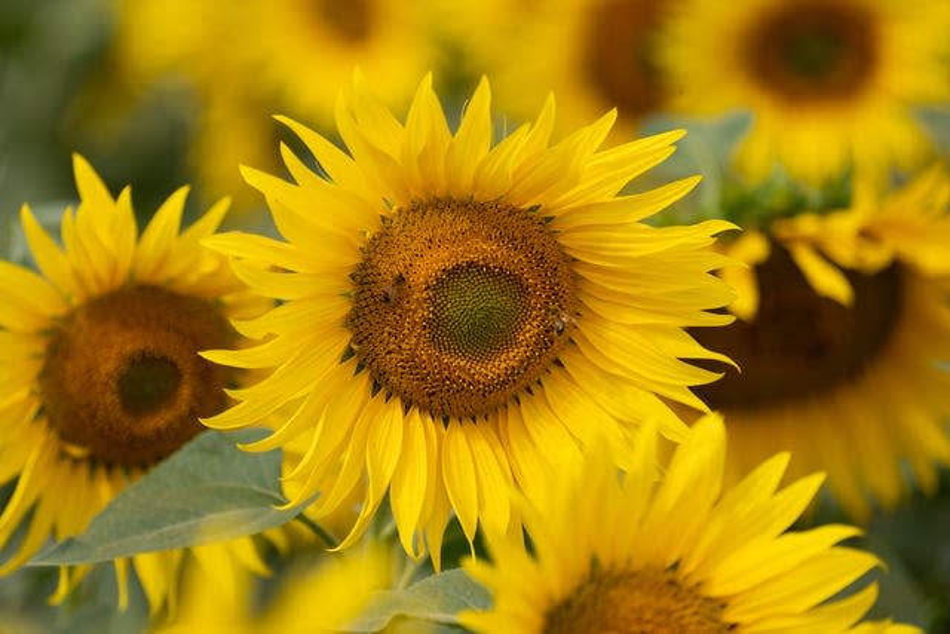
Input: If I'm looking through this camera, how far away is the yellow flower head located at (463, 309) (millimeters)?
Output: Around 1057mm
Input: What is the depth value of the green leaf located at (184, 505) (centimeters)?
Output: Around 103.4cm
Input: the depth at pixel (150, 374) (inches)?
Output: Around 43.4in
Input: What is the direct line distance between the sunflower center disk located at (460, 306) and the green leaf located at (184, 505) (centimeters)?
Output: Around 14.5cm
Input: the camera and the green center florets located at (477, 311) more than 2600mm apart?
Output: No
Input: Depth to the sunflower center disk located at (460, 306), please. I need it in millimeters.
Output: Around 1055mm
